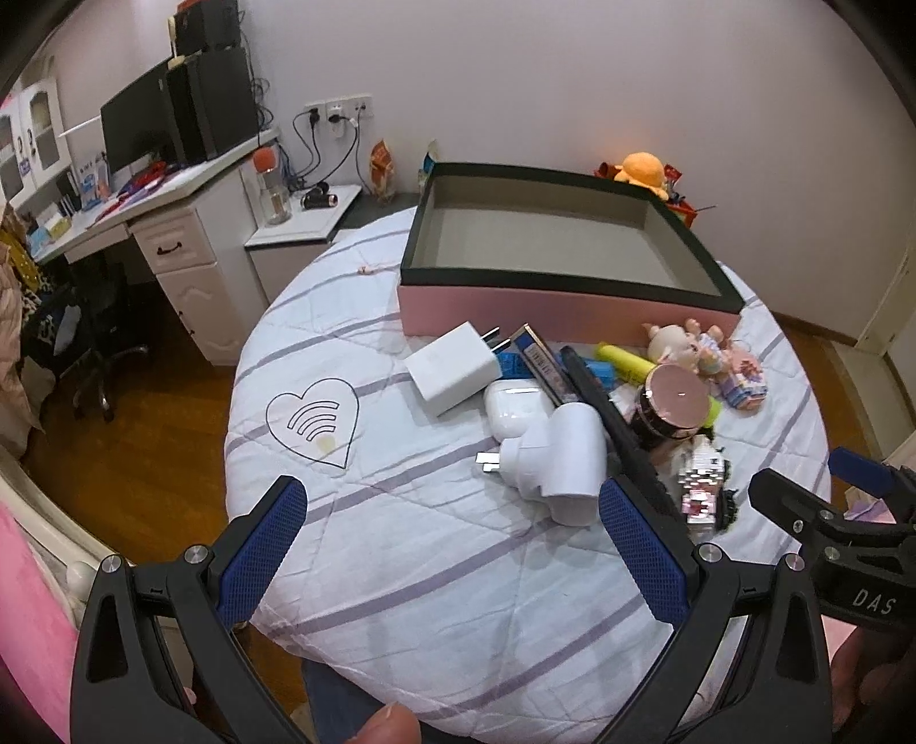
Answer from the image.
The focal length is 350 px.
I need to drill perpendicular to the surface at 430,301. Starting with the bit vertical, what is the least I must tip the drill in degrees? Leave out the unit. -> 87
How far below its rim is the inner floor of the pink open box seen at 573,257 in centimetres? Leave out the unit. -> 5.2
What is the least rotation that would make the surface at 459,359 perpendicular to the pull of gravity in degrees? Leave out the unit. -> 16
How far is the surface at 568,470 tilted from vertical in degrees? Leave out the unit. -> 73
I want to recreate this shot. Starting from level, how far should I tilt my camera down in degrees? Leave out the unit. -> 51
